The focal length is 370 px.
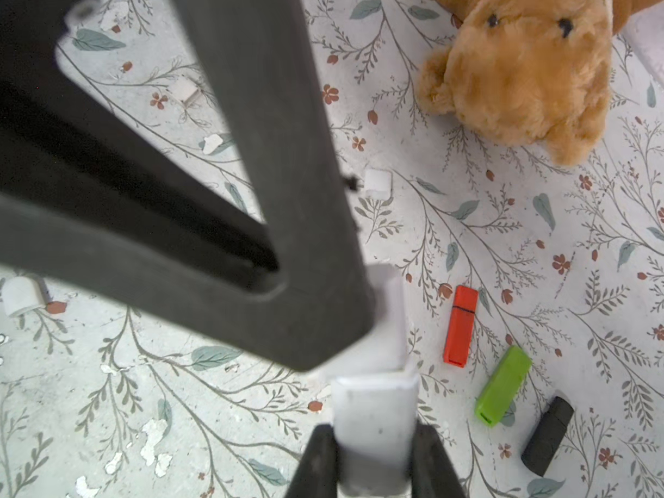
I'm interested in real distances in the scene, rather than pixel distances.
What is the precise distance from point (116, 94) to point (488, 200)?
292 mm

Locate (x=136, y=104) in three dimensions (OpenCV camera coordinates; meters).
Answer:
(-0.136, -0.096, 0.276)

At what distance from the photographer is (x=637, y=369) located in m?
0.282

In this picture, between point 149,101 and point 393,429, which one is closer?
point 393,429

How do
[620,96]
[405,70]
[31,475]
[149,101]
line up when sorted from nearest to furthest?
[31,475]
[149,101]
[405,70]
[620,96]

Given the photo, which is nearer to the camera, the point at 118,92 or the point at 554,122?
the point at 554,122

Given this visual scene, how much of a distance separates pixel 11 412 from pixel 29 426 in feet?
0.040

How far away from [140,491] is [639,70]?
55.3 centimetres

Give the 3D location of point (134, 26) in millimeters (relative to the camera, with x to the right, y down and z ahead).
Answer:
(-145, -155, 288)

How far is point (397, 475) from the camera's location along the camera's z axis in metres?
0.089

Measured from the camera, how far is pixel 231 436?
9.50 inches

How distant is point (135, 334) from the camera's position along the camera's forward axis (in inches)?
9.72

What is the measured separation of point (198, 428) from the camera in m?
0.240

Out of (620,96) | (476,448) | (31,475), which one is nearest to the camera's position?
(31,475)

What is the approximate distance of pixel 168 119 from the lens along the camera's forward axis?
27.6 cm

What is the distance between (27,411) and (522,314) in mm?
332

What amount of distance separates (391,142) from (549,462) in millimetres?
256

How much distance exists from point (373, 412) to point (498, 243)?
0.807 feet

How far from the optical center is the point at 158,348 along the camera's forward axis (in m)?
0.247

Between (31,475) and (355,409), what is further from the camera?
(31,475)

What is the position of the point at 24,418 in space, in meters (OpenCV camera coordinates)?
(-0.173, 0.090, 0.232)

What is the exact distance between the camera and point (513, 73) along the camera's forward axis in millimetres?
232

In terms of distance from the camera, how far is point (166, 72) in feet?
0.930
